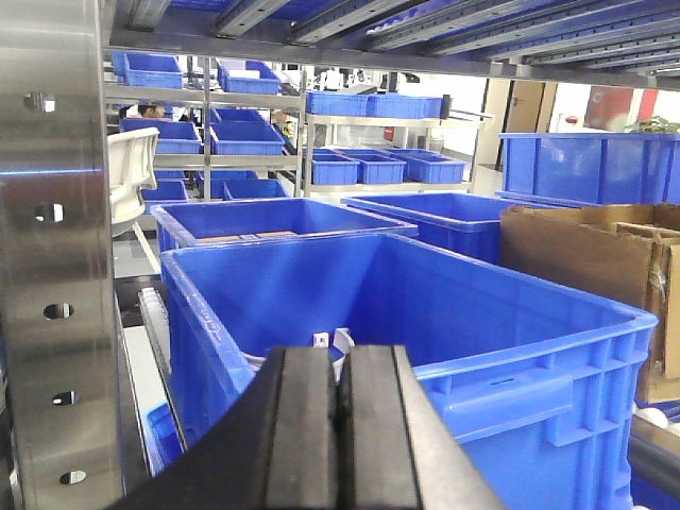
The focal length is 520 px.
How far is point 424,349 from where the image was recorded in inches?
26.09

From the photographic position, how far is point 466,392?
0.330 meters

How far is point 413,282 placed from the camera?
698 mm

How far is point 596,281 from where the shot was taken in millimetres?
664

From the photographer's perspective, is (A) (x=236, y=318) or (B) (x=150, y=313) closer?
(A) (x=236, y=318)

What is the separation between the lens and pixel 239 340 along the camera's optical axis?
70.1 cm

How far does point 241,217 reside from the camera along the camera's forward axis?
103.6cm

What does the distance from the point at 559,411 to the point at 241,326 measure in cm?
43.4

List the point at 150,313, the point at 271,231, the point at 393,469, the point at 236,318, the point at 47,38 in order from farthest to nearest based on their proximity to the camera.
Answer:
the point at 271,231
the point at 150,313
the point at 236,318
the point at 47,38
the point at 393,469

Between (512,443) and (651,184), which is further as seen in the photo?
(651,184)

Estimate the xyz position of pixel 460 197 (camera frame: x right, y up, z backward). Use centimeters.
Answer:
(30.8, 8.1, -122.9)

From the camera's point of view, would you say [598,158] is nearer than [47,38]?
No

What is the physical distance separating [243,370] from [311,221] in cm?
76.8

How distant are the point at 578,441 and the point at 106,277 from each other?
34.8 centimetres

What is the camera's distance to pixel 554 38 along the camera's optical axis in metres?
0.924

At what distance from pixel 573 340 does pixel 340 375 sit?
1.066 feet

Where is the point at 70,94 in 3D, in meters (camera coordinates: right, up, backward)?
(-0.111, 0.059, -0.228)

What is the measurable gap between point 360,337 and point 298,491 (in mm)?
714

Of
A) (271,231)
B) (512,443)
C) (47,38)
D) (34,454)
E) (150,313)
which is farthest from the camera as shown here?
(271,231)

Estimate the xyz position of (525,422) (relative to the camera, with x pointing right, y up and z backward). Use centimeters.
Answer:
(12.9, -12.5, -34.7)

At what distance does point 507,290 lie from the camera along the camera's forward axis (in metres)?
0.540

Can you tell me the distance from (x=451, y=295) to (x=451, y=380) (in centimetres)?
30.8

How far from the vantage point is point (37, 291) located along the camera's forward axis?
0.250 meters
